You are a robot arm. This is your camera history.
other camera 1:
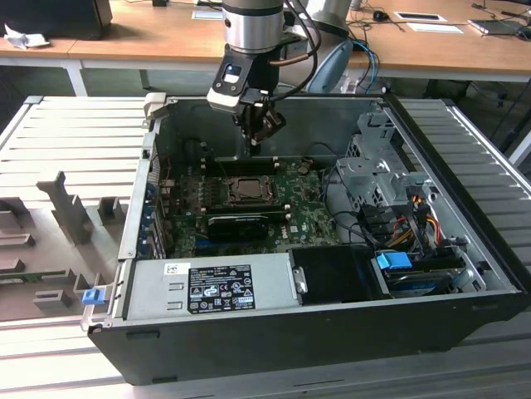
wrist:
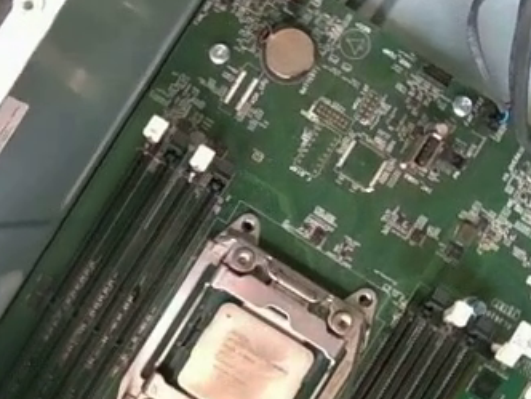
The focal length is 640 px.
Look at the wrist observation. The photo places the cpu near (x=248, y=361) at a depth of 24.5 cm.
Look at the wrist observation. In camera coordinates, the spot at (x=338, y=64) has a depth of 25.8 cm.
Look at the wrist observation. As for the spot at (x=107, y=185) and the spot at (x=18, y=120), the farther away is the spot at (x=107, y=185).
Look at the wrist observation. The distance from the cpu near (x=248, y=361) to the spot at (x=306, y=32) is 13.1 cm.
